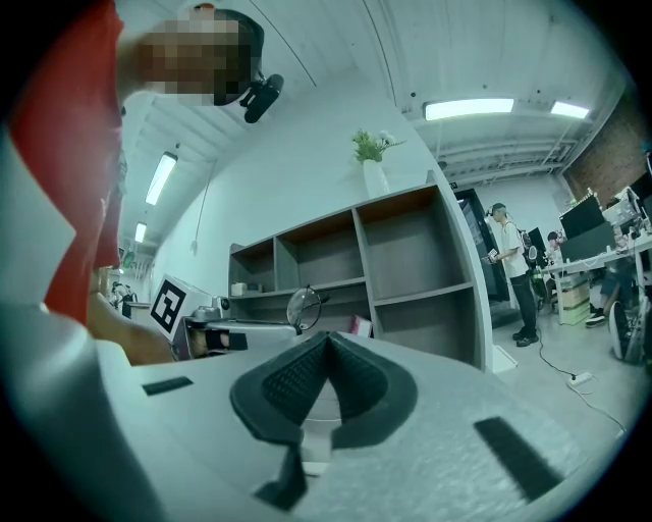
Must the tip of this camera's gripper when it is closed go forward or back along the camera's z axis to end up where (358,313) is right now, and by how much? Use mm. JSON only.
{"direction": "forward", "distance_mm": 394}

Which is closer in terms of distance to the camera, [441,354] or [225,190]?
[441,354]

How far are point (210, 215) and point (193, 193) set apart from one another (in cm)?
130.5

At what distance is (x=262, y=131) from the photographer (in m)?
1.195

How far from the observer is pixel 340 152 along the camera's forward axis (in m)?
0.686

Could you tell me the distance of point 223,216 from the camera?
1090 mm

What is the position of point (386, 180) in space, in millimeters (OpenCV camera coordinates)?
(193, -250, 458)

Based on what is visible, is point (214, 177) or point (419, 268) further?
point (214, 177)

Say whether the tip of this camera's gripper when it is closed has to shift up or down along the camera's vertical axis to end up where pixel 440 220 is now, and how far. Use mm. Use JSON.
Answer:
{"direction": "up", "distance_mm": 163}

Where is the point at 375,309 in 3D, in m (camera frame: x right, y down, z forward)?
(0.120, 0.132, 0.368)

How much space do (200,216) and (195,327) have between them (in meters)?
1.869

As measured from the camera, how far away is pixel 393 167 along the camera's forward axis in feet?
1.793

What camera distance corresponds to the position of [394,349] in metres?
0.080

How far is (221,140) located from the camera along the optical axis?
142.8cm

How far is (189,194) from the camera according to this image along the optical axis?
1.950m

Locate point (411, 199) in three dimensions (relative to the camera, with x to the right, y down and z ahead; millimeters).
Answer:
(250, -173, 414)

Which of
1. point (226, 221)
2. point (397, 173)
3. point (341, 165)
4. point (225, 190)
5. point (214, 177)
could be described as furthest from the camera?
point (214, 177)

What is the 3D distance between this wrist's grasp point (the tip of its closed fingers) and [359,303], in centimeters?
42.7

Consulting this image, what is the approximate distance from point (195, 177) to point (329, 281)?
2.799 m

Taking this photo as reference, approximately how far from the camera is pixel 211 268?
1.032m

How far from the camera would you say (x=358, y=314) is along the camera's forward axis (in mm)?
499

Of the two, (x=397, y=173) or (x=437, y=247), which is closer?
(x=437, y=247)

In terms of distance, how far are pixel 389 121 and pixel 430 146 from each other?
180.6 cm

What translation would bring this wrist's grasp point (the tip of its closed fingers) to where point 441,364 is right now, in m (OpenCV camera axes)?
(0.063, 0.000, -0.050)

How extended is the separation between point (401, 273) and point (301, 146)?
3.057 ft

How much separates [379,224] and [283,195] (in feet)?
1.809

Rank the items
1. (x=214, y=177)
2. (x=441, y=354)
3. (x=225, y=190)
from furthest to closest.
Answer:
(x=214, y=177) → (x=225, y=190) → (x=441, y=354)
